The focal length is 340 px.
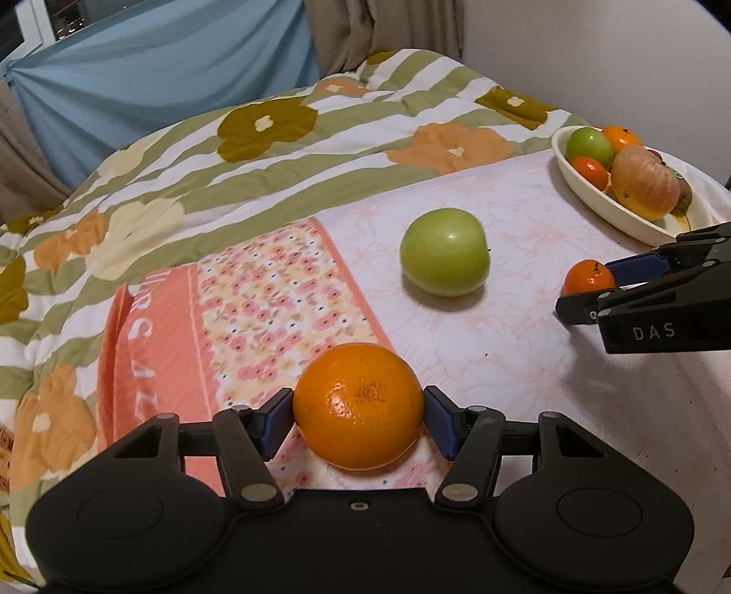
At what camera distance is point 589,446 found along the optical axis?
0.074 m

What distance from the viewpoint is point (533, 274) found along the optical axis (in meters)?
0.220

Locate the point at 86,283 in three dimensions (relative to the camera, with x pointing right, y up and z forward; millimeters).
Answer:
(-581, 74, 551)

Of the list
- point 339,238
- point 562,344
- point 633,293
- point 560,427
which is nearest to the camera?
point 560,427

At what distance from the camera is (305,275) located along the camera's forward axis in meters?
0.240

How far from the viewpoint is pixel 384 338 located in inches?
8.03

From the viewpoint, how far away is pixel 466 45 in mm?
1069

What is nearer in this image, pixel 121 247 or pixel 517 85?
pixel 121 247

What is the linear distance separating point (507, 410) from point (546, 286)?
97 millimetres

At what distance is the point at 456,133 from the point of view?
675 millimetres

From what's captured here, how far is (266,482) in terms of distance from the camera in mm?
66

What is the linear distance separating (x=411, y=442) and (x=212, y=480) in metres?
0.108

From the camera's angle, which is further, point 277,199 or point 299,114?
point 299,114

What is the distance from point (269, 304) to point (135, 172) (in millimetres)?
913

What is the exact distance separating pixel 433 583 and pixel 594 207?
30.9cm

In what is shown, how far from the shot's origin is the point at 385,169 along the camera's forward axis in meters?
0.612

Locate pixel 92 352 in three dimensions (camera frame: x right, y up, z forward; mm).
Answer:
(-488, -63, 479)

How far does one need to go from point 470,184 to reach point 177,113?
1.301 metres

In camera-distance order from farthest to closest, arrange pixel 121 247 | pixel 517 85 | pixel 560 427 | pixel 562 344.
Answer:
pixel 517 85 > pixel 121 247 > pixel 562 344 > pixel 560 427

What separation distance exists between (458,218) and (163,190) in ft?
2.481

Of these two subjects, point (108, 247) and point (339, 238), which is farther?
point (108, 247)

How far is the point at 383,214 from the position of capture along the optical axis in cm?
26.8

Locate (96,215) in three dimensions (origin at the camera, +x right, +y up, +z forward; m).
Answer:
(-0.672, 0.259, 0.648)
